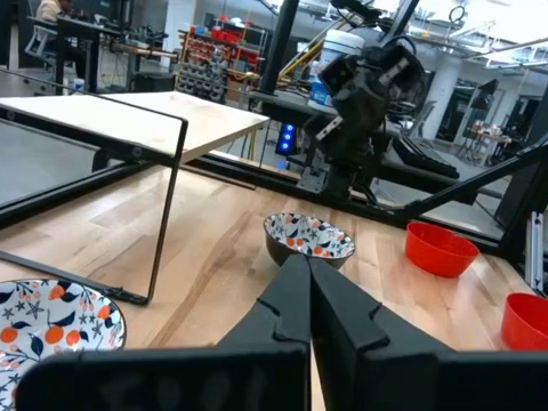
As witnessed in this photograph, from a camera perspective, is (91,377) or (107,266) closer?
(91,377)

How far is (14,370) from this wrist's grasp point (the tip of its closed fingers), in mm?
303

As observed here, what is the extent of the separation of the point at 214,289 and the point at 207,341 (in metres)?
0.107

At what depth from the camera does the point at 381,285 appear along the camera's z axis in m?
0.647

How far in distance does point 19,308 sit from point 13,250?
212 mm

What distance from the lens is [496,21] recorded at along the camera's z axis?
4282 mm

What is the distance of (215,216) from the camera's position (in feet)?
2.393

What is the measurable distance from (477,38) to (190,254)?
5.084 metres

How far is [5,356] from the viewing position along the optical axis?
0.294 metres

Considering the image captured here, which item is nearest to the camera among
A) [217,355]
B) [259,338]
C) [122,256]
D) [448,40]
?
[217,355]

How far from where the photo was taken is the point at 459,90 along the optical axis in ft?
14.985

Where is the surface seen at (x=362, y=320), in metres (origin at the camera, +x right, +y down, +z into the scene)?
(0.016, 0.021, 0.068)

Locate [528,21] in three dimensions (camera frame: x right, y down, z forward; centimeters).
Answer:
(291.6, -211.7, 418.7)

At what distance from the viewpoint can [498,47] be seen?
14.255 feet

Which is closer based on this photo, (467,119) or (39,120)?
(39,120)

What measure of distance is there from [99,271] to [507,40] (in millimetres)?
5288

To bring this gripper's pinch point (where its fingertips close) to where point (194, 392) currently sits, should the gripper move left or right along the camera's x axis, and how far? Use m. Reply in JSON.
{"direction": "left", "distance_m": 0.019}

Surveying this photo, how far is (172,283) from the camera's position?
19.59 inches

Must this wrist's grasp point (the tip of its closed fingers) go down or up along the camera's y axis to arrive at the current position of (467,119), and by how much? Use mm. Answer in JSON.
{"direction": "up", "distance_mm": 1088}

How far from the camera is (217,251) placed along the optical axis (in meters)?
0.606

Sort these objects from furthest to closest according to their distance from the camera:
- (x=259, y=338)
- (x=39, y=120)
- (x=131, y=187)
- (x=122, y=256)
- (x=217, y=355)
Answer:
(x=131, y=187) → (x=122, y=256) → (x=39, y=120) → (x=259, y=338) → (x=217, y=355)

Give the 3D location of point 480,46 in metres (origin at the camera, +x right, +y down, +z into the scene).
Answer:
(2.492, -1.926, 4.424)

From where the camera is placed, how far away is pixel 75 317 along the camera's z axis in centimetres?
31.7

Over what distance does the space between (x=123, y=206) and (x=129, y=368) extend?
0.687 m

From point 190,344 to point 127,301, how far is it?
0.318 feet

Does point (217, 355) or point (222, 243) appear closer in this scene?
point (217, 355)

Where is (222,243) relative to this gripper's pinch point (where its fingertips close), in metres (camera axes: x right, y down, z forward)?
(-0.101, 0.046, 0.529)
